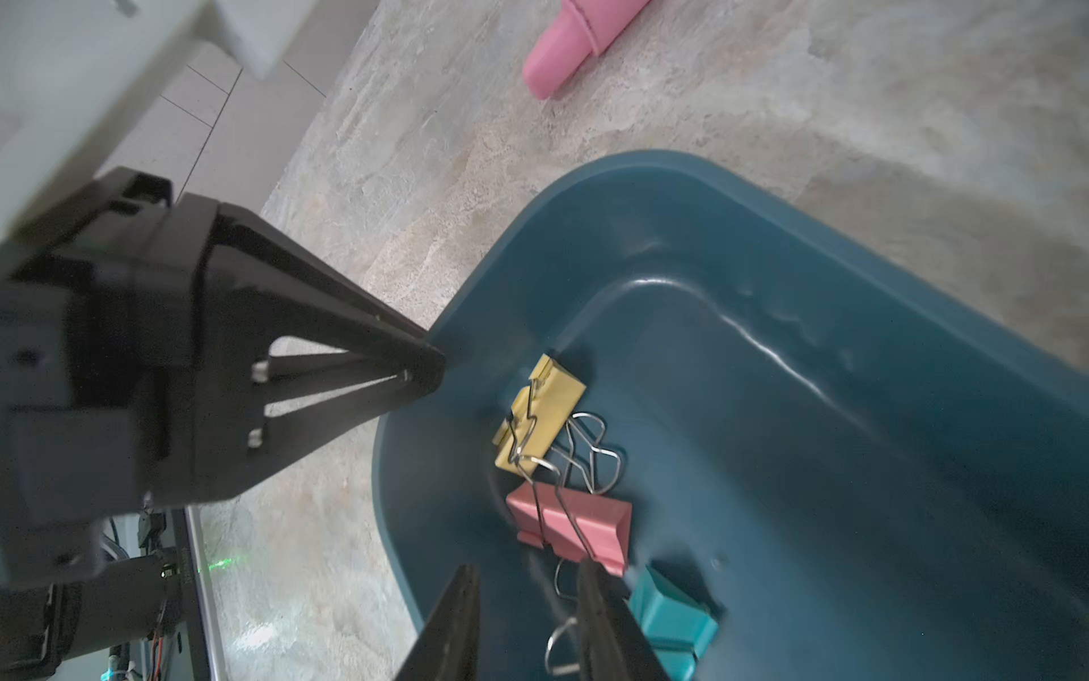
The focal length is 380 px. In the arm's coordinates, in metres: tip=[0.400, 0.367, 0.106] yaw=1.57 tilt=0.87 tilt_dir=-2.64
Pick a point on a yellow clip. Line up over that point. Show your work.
Yellow clip: at (557, 389)
Where the gripper would land: (609, 543)
Gap right in the image ≈ -0.021 m
Gap up in the image ≈ 0.058 m
Image right, in the arm's axes = (cos(yaw), sin(yaw)) = (cos(1.57), sin(1.57)) = (0.001, 1.000)
Image up, in the arm's axes = (-sin(yaw), cos(yaw)) = (-1.000, 0.001)
Move = gap right × image right + gap up × image up = -0.021 × (0.001, 1.000) + 0.058 × (-1.000, 0.001) = (-0.058, -0.021) m
Goal = tip + move = (0.400, 0.367) + (-0.058, -0.021) = (0.342, 0.346) m
Distance to move = √((-0.058)² + (-0.021)²) = 0.062 m
Lined up before the move (within 0.02 m)? 0.062 ≥ 0.02, so no
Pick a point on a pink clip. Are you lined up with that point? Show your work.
Pink clip: at (603, 516)
Where the gripper would land: (609, 543)
Gap right in the image ≈ -0.002 m
Gap up in the image ≈ 0.009 m
Image right, in the arm's axes = (cos(yaw), sin(yaw)) = (cos(1.57), sin(1.57)) = (0.001, 1.000)
Image up, in the arm's axes = (-sin(yaw), cos(yaw)) = (-1.000, 0.001)
Move = gap right × image right + gap up × image up = -0.002 × (0.001, 1.000) + 0.009 × (-1.000, 0.001) = (-0.009, -0.002) m
Goal = tip + move = (0.400, 0.367) + (-0.009, -0.002) = (0.391, 0.365) m
Distance to move = √((-0.009)² + (-0.002)²) = 0.009 m
Lined up (within 0.02 m)? 0.009 < 0.02, so yes
